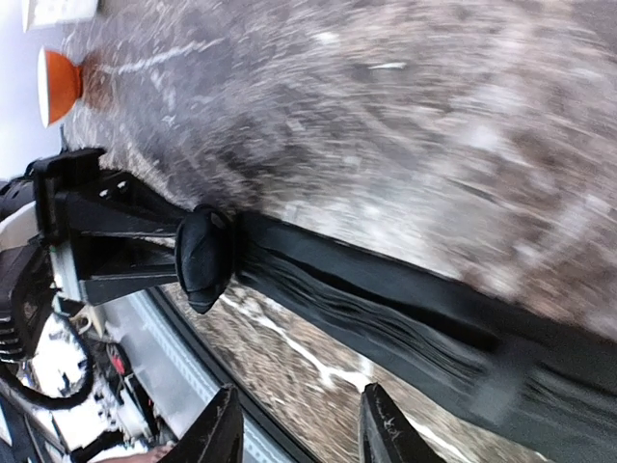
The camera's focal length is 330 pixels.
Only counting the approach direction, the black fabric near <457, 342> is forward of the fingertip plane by 0.8 inches.
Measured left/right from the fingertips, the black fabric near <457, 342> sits 2.3 inches to the right.
